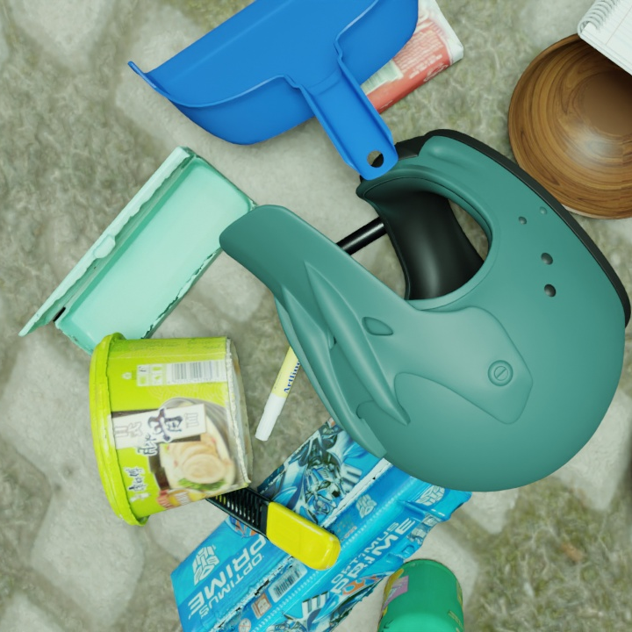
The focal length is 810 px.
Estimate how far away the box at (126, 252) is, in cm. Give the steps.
Endpoints: (221, 174), (76, 345)
True size ≈ 17.5 cm
Size in pixels = sqrt((221 - 76)^2 + (345 - 174)^2) = 224 px
Depth = focal length * true size / size in pixels = 810 * 17.5 / 224 = 63.3 cm
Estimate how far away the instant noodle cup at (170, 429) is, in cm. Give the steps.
Endpoints: (143, 338), (143, 524)
True size ≈ 14.2 cm
Size in pixels = 524 - 338 = 186 px
Depth = focal length * true size / size in pixels = 810 * 14.2 / 186 = 61.8 cm
